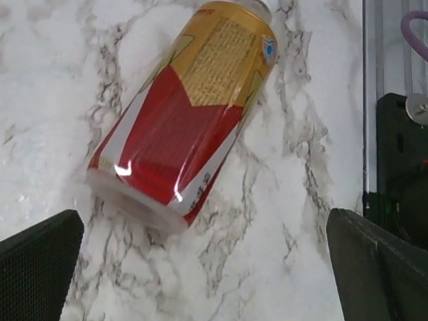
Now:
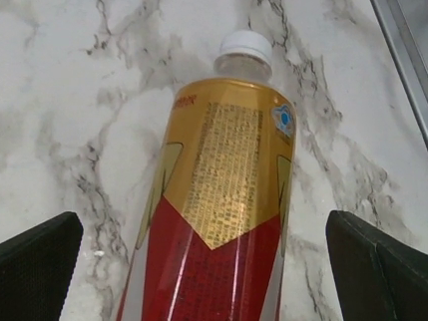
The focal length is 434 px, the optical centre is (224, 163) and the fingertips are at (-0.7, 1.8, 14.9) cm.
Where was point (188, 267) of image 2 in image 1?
[173, 109]
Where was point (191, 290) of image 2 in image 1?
[170, 124]
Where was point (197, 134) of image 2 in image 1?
[206, 33]
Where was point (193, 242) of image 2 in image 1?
[181, 96]
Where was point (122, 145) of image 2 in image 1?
[142, 35]
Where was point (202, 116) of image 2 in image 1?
[214, 23]
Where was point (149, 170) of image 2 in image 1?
[156, 60]
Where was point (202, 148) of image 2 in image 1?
[207, 42]
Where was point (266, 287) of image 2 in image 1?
[218, 146]
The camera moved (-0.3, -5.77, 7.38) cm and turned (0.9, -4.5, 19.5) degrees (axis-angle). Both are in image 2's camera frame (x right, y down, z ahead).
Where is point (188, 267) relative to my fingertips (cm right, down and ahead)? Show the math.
Same point in image 1: (173, 109)
Lens distortion: small
With the camera's turn undone = (173, 109) rotated by (-0.9, 4.5, -19.5) degrees = (193, 130)
Disparity in y = 130 - 267 = -137 px
Pixels from centre = 130 - 163 = -33 px
Depth = (focal length * move down - pixels from centre * move ahead) / disparity = (434 * (-5.77) - (-33) * 7.38) / (-137) = (-2504.18 - (-243.54)) / (-137) = -2260.64 / (-137) = 16.5 cm
Right of the camera = (x - centre x) * depth / focal length = (188 - 224) * 16.5 / 434 = -1.4 cm
Down from the camera = (y - centre y) * depth / focal length = (267 - 163) * 16.5 / 434 = 4.0 cm
From the fingertips = (right, down, depth) - fingertips = (-1.4, 4.0, 16.5) - (-0.7, 1.8, 14.9) = (-0.7, 2.2, 1.6) cm
Is that point where the fingertips would close? no
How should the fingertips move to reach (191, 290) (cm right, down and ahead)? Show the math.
Same point in image 1: (170, 124)
Lens distortion: small
With the camera's turn undone = (170, 124) rotated by (-0.9, 4.5, -19.5) degrees = (195, 145)
Disparity in y = 145 - 290 = -145 px
Pixels from centre = 145 - 163 = -18 px
Depth = (focal length * move down - pixels from centre * move ahead) / disparity = (434 * (-5.77) - (-18) * 7.38) / (-145) = (-2504.18 - (-132.84)) / (-145) = -2371.34 / (-145) = 16.4 cm
Right of the camera = (x - centre x) * depth / focal length = (191 - 224) * 16.4 / 434 = -1.2 cm
Down from the camera = (y - centre y) * depth / focal length = (290 - 163) * 16.4 / 434 = 4.8 cm
From the fingertips = (right, down, depth) - fingertips = (-1.2, 4.8, 16.4) - (-0.7, 1.8, 14.9) = (-0.5, 3.0, 1.5) cm
Is that point where the fingertips would close? no
